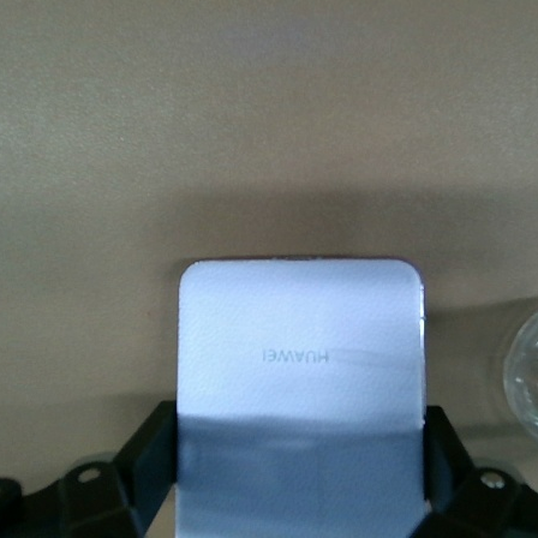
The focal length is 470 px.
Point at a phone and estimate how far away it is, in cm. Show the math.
Pixel: (300, 384)
Edges: (178, 398), (424, 398)
Apparent size = 424 - 178 = 246 px
True size ≈ 7.2 cm
Distance = focal length · true size / apparent size = 470 · 7.2 / 246 = 13.8 cm
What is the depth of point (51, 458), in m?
0.16
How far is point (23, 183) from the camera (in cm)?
14.6
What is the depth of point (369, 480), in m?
0.13
